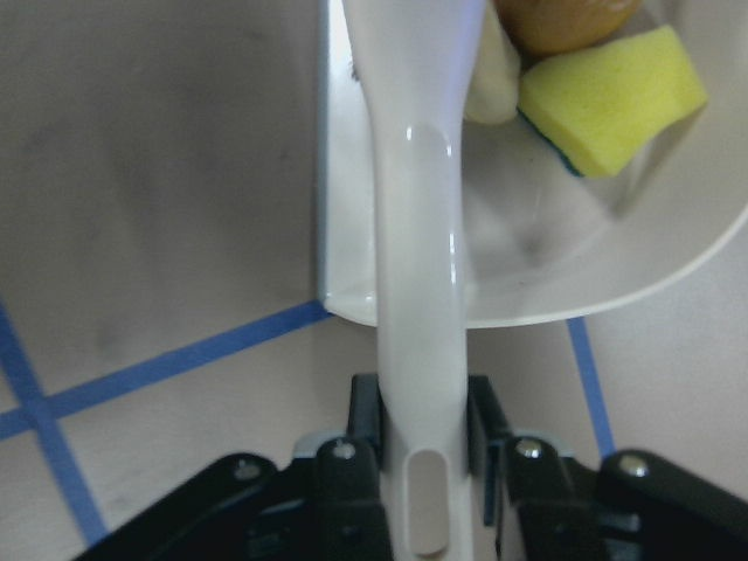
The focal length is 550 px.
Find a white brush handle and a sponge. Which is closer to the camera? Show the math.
White brush handle: pixel (414, 46), depth ≈ 13.2 cm
Sponge: pixel (598, 102), depth ≈ 23.4 cm
Comparison: 13.2 < 23.4
Closer: white brush handle
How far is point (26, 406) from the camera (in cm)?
21.3
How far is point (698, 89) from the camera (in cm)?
24.5
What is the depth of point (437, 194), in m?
0.134
